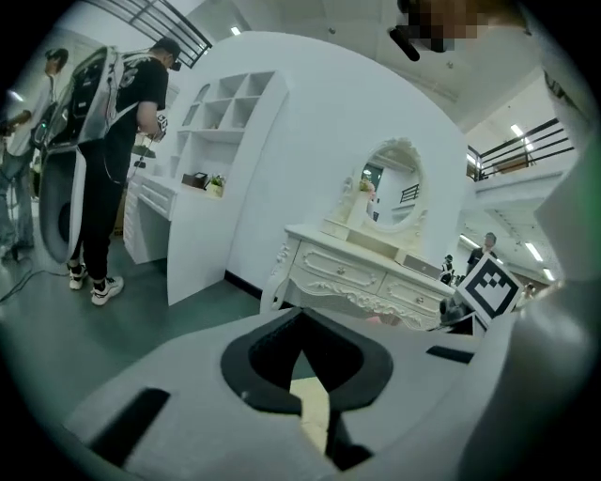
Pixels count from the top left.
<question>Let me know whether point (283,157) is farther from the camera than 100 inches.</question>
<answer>Nope.</answer>
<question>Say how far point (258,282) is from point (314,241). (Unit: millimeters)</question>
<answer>831</answer>
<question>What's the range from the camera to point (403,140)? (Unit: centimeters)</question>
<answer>75.2</answer>
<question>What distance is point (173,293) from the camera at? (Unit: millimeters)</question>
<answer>711</answer>
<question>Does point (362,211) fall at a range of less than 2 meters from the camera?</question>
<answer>Yep.</answer>
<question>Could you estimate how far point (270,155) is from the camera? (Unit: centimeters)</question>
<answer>104.2</answer>
